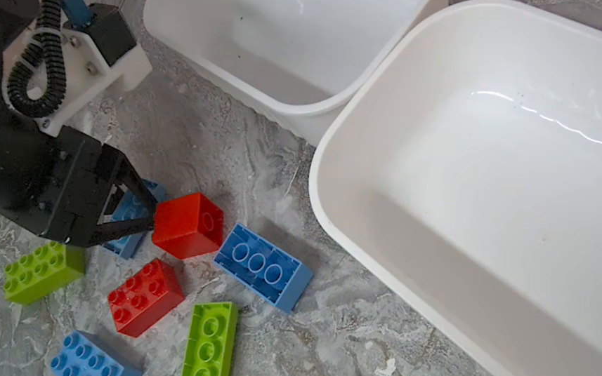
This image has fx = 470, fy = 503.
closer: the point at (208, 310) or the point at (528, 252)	point at (528, 252)
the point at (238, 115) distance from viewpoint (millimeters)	432
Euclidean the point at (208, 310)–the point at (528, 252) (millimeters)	219
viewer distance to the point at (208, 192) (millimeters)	406
